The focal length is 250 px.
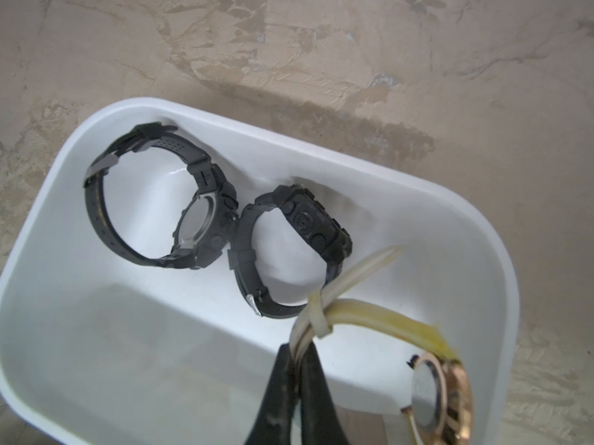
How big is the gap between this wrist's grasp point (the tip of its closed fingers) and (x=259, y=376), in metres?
0.098

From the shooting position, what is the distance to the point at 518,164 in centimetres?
18.6

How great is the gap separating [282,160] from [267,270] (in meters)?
0.078

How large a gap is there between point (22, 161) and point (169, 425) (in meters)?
0.251

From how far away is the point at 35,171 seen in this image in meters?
0.220

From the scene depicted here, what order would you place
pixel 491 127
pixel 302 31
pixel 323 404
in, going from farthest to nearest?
1. pixel 302 31
2. pixel 491 127
3. pixel 323 404

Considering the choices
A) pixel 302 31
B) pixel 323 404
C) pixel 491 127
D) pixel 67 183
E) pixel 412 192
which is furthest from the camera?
pixel 302 31

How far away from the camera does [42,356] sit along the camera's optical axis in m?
0.137

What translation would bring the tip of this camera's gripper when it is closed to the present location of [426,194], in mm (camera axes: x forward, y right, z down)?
(27, 63, -63)

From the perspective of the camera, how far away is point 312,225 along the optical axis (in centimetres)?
14.3

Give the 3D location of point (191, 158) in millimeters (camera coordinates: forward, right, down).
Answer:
(163, -69, -39)

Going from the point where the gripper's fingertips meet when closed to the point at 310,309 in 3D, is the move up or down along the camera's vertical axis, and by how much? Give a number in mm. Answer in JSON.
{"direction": "up", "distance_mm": 20}

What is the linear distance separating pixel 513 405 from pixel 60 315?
0.293m

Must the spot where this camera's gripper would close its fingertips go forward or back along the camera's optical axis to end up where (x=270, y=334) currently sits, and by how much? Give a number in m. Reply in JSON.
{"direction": "forward", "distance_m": 0.084}

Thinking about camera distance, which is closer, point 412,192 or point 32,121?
point 412,192

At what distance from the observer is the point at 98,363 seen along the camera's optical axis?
6.01 inches

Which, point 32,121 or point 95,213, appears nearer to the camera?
point 95,213

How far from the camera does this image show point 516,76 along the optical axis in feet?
0.647

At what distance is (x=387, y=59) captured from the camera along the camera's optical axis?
8.23 inches

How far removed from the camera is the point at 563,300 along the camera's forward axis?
0.556ft

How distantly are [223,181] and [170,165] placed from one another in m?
0.066

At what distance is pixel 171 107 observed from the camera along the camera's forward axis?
0.142 metres

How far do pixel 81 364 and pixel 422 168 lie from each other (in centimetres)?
25.5

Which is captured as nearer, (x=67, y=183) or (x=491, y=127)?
(x=67, y=183)

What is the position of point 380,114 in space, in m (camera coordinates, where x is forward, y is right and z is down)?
(0.202, 0.067, -0.082)

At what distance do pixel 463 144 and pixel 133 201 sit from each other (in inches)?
10.13

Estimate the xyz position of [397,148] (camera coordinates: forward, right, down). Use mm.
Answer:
(196, 78, -54)
